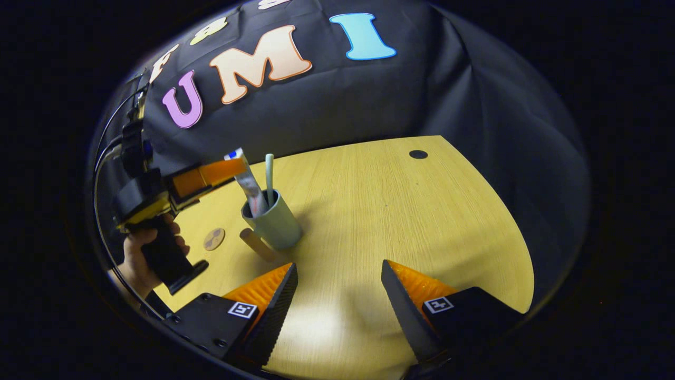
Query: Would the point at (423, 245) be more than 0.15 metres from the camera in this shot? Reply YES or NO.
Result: YES
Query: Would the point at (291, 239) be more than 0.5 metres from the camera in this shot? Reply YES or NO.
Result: NO
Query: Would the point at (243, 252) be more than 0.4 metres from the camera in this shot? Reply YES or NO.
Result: NO
